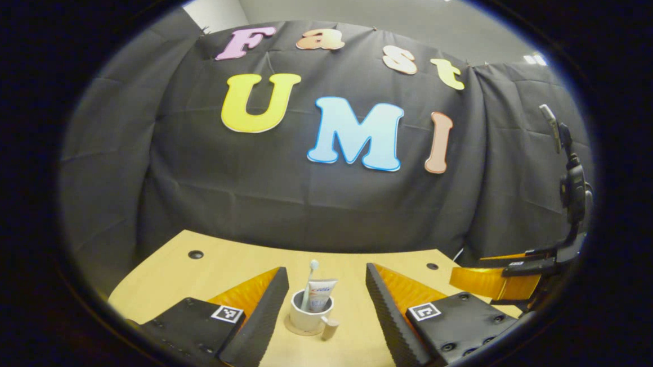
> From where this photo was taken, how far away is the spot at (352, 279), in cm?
54.5 centimetres
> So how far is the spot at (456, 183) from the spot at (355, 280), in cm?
80.8 centimetres
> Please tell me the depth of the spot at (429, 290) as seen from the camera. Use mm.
86 millimetres
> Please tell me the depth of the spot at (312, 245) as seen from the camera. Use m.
0.805 metres
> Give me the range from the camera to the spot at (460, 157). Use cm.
82.8 centimetres
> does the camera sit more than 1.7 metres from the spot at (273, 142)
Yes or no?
No
